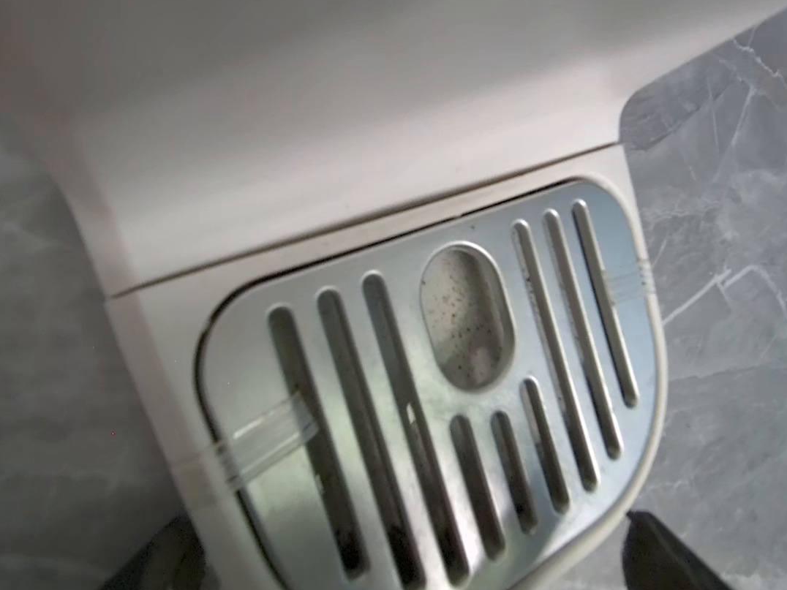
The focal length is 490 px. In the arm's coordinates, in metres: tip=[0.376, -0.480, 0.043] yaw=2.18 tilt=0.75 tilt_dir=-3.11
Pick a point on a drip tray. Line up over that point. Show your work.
Drip tray: at (444, 427)
Where the gripper would land: (418, 540)
Offset right in the picture ≈ 0.001 m
Offset up in the picture ≈ 0.020 m
Picture right, in the arm's axes = (cos(yaw), sin(yaw)) = (cos(2.18), sin(2.18)) = (-0.572, 0.820)
Picture up, in the arm's axes = (-sin(yaw), cos(yaw)) = (-0.820, -0.572)
Move = offset right * picture right + offset up * picture up = 0.001 * (-0.572, 0.820) + 0.020 * (-0.820, -0.572) = (-0.017, -0.011) m
Goal = tip + move = (0.376, -0.480) + (-0.017, -0.011) = (0.359, -0.491) m
Distance to move = sqrt((-0.017)^2 + (-0.011)^2) = 0.02025 m
Already lined up (within 0.02 m)? 0.02025 >= 0.02, so no
